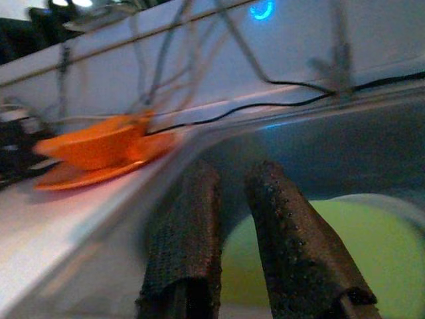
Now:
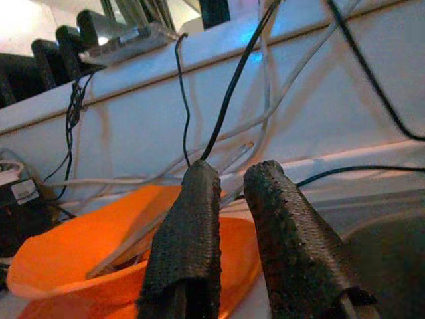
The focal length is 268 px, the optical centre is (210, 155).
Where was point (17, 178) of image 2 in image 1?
[23, 115]
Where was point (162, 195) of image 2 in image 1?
[124, 120]
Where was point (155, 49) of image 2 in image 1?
[118, 21]
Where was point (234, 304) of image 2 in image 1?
[151, 162]
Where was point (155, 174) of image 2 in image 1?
[123, 112]
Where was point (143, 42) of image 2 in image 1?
[110, 16]
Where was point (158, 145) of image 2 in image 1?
[124, 90]
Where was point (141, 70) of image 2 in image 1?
[109, 36]
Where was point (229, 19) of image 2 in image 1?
out of view
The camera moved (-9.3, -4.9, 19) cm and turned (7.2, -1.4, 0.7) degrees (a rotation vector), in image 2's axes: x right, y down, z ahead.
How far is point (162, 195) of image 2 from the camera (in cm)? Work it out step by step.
Same point in image 1: (124, 120)
Lens distortion: small
With the camera's turn undone = (124, 120) rotated by (-7.2, 1.4, -0.7) degrees = (132, 155)
Disparity in y = 155 - 195 = -40 px
Pixels from centre = 155 - 155 = 0 px
Depth = (focal length * move down - pixels from centre * move ahead) / disparity = (268 * (-4.9) - 0 * 19) / (-40) = (-1313.2 - 0) / (-40) = -1313.2 / (-40) = 32.8 cm
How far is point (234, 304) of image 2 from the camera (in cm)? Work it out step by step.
Same point in image 1: (151, 162)
Lens distortion: small
With the camera's turn undone = (151, 162) rotated by (-7.2, 1.4, -0.7) degrees = (158, 197)
Disparity in y = 197 - 304 = -107 px
Pixels from centre = 197 - 155 = 42 px
Depth = (focal length * move down - pixels from centre * move ahead) / disparity = (268 * (-4.9) - 42 * 19) / (-107) = (-1313.2 - 798) / (-107) = -2111.2 / (-107) = 19.7 cm
